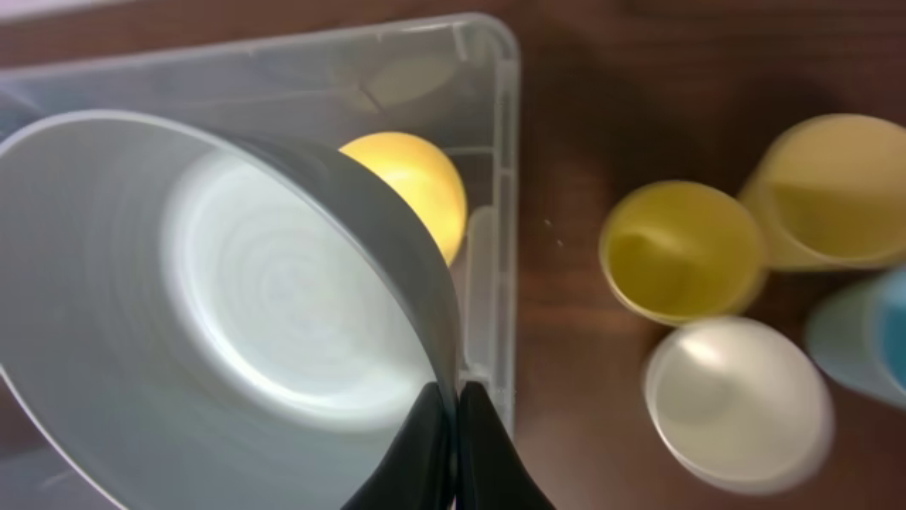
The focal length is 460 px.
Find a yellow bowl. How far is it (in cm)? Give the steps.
Pixel: (401, 156)
Endpoints: (374, 134), (464, 228)
Apparent size = √((464 − 374)² + (228 − 134)²) = 130 px
Real size ≈ 8.7 cm
Depth = focal length × real size / apparent size = 460 × 8.7 / 130 = 30.8 cm
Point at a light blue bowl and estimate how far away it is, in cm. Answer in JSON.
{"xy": [857, 323], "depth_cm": 22.1}
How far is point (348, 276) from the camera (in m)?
0.122
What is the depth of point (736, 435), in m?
0.226
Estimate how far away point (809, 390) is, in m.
0.213
